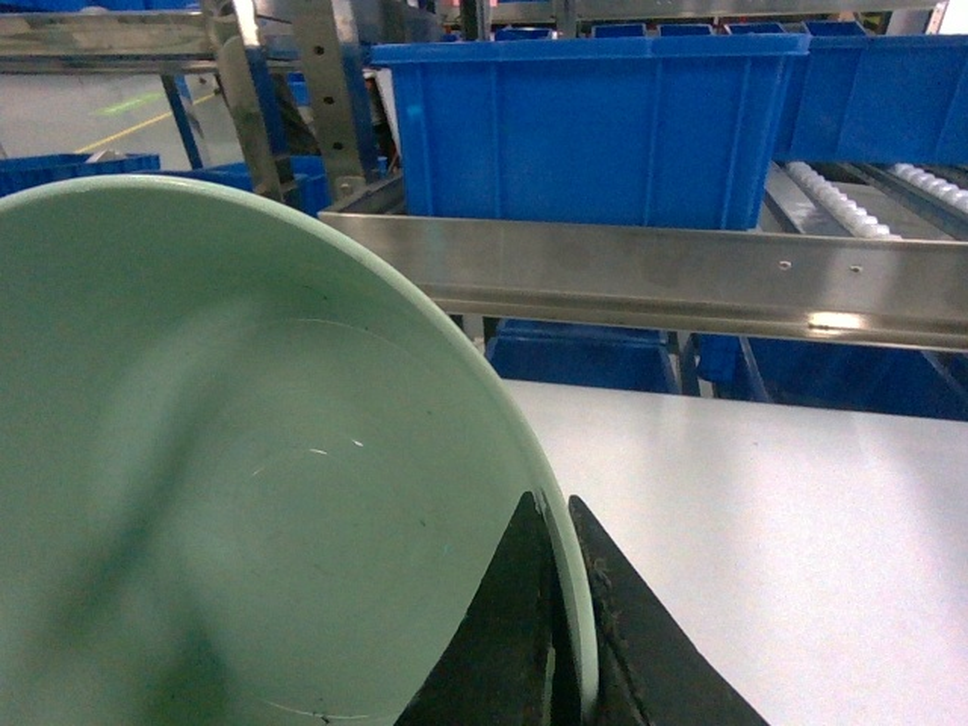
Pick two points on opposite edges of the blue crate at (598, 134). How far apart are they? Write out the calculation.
Physical size ≈ 32.3 cm
Edge pixels: (401, 138), (775, 131)
Size in the image = √((775 − 401)² + (138 − 131)²) = 374 px
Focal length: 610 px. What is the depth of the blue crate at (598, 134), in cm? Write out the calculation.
Distance from the camera = focal length × physical size / size in the image = 610 × 32.3 / 374 = 52.7 cm
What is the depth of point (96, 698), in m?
0.120
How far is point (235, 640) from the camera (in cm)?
12.7
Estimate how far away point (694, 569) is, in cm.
47.7
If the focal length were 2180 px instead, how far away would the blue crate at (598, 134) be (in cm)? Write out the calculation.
Distance from the camera = focal length × physical size / size in the image = 2180 × 32.3 / 374 = 188.3 cm
